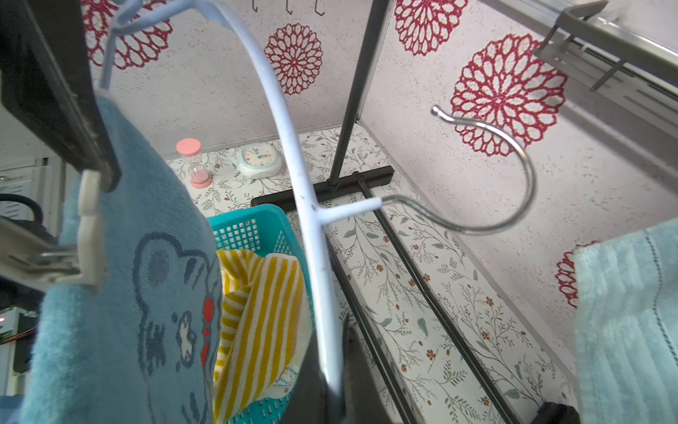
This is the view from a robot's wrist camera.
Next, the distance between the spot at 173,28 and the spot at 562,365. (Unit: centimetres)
100.5 cm
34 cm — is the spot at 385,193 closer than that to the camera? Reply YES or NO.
NO.
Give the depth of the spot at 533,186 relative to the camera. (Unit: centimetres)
It's roughly 46.8 cm from the lens.
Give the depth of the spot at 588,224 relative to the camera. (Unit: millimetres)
Maybe 414 mm.
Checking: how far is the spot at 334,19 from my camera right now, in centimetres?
About 60.3 cm.
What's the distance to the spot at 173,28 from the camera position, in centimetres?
46.9 cm, roughly.
